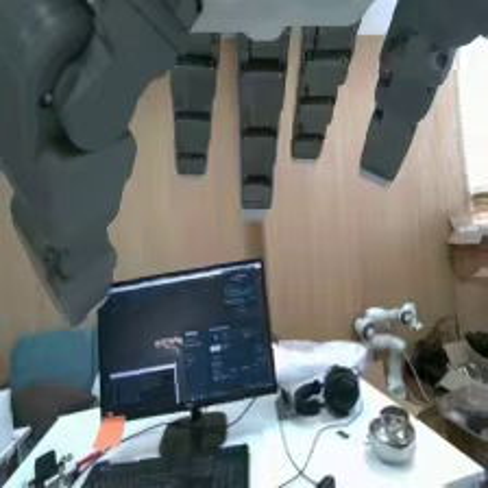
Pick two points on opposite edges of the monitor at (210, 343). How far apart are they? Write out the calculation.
Real size ~ 53.3 cm
Opposite edges: (102, 355), (269, 337)
Size in the image = sqrt((269 - 102)**2 + (355 - 337)**2) = 168 px
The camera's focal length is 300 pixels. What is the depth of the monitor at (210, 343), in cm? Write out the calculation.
Distance from the camera = focal length * real size / size in the image = 300 * 53.3 / 168 = 95.2 cm
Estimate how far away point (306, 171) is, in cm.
266.2
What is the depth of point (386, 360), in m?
2.707
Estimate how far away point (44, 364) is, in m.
2.236
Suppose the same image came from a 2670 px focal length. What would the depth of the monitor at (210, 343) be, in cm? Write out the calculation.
Distance from the camera = focal length * real size / size in the image = 2670 * 53.3 / 168 = 847.1 cm
